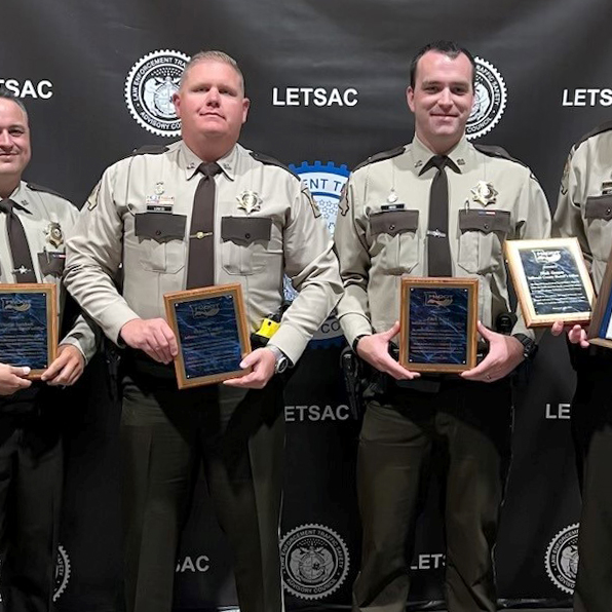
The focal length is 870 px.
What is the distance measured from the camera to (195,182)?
109 inches

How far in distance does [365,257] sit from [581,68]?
1178mm

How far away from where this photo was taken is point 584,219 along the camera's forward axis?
107 inches

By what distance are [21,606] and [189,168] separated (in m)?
1.52

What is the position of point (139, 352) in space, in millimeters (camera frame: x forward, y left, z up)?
(2717, 521, -146)

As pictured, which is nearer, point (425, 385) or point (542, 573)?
point (425, 385)

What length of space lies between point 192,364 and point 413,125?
1.33 metres

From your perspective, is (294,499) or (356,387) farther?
(294,499)

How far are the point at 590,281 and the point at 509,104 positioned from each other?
0.99 metres

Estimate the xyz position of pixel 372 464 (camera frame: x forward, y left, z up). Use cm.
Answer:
(277, -21, -51)

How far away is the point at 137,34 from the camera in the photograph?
315cm

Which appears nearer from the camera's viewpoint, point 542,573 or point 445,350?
point 445,350

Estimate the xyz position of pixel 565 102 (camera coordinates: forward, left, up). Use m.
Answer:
(3.26, -0.98, 0.77)

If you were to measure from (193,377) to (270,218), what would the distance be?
0.57 m

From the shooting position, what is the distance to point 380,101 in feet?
10.7

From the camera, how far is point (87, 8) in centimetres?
313

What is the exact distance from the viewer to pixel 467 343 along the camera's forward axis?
2587 millimetres

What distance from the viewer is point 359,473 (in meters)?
2.82

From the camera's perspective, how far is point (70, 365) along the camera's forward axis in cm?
267

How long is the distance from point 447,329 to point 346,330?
1.13 feet

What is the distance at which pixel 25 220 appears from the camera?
2747mm
